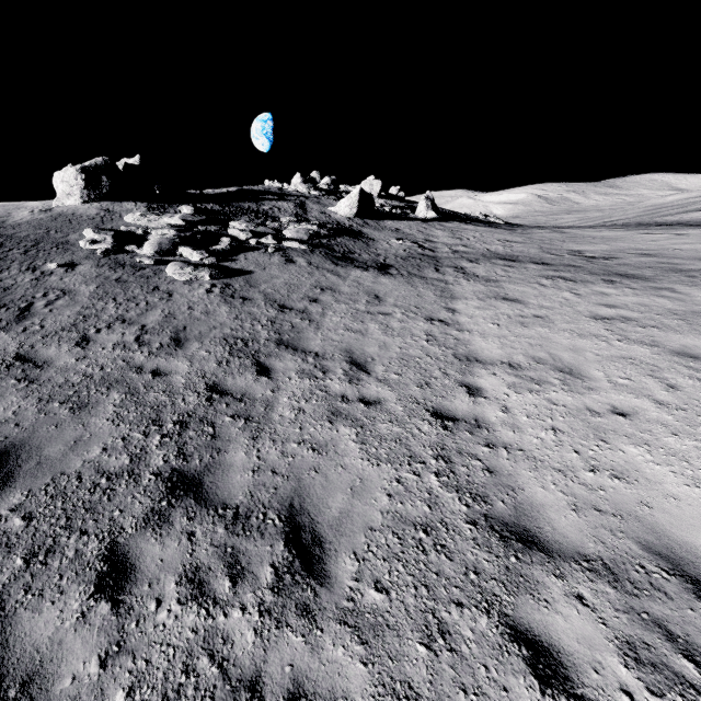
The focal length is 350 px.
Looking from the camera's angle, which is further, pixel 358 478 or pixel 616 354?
pixel 616 354

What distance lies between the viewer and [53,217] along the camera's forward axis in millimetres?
15383

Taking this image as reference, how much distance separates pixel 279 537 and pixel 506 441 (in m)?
3.56

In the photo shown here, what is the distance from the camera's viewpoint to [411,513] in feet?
14.1

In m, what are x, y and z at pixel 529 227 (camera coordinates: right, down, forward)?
(15.60, -10.73, 30.53)

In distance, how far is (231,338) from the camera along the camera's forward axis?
8305 mm

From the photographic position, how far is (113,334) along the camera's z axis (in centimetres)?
812

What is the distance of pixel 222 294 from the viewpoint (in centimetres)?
1070

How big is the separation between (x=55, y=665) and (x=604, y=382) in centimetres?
816

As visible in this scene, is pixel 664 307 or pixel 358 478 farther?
pixel 664 307

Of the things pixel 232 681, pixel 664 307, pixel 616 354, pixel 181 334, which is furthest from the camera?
pixel 664 307

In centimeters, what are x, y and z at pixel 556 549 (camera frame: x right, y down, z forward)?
(227, 219, 386)

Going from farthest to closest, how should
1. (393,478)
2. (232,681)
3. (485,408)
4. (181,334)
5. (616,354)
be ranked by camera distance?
1. (181,334)
2. (616,354)
3. (485,408)
4. (393,478)
5. (232,681)

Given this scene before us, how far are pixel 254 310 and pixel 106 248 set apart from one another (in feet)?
25.0

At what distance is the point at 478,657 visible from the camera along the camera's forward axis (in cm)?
302

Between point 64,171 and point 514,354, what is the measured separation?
22.8 metres

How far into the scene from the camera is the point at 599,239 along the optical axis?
19.9 metres

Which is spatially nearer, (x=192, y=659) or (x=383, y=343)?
(x=192, y=659)

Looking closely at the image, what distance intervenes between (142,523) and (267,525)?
1471mm

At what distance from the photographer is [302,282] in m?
12.2

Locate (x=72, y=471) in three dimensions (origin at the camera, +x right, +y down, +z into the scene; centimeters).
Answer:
(-375, 163, 473)

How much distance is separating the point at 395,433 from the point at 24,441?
5.53 m

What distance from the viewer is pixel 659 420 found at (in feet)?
17.7
